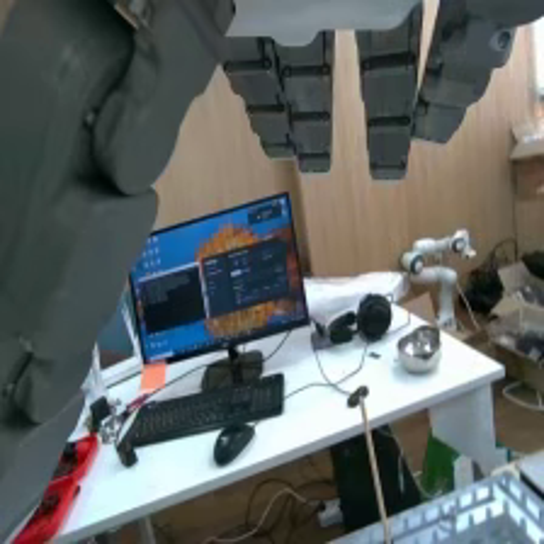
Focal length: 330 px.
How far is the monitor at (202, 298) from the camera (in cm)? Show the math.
Actual size: about 53.3 cm
Endpoints: (136, 312), (301, 279)
Size in pixels = sqrt((301 - 136)^2 + (312 - 279)^2) = 168 px
Distance = focal length * actual size / size in pixels = 330 * 53.3 / 168 = 104.7 cm
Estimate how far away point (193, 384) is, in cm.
108.9
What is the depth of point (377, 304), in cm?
103.8
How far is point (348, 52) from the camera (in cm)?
245.9
